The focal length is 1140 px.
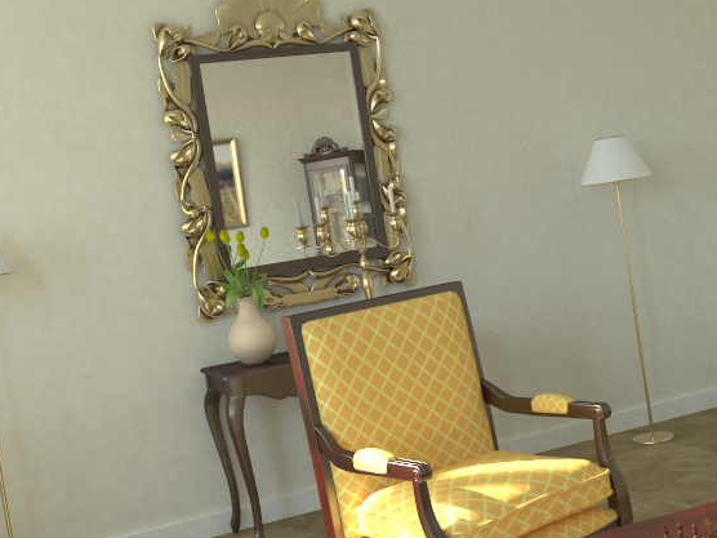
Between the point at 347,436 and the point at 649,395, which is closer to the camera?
the point at 347,436

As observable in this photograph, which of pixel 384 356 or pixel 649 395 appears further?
pixel 649 395

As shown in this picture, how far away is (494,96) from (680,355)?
1773 mm

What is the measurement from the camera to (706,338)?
20.5 ft

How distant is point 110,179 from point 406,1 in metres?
1.70

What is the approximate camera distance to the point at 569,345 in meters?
5.95

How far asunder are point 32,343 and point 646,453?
2.88m

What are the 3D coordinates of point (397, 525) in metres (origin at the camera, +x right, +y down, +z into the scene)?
(0.11, 0.69, 3.10)

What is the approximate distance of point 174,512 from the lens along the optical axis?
5269 millimetres

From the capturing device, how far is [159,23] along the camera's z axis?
17.2 feet

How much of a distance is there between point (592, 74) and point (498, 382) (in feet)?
5.63

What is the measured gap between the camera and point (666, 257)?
6.16 meters

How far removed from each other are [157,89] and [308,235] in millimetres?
952

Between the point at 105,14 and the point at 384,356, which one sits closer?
the point at 384,356

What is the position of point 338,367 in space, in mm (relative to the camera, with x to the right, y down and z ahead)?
(-56, 285, 3352)

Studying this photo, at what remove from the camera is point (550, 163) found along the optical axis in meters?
5.92

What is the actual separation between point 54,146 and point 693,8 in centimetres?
350

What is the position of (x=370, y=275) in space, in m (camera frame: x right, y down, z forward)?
(0.06, 0.03, 5.56)

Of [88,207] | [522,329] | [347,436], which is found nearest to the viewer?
[347,436]

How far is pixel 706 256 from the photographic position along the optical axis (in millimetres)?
6245

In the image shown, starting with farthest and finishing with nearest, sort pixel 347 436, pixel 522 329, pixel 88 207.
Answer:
pixel 522 329, pixel 88 207, pixel 347 436

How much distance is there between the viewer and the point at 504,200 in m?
5.83

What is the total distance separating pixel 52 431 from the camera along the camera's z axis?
16.7ft
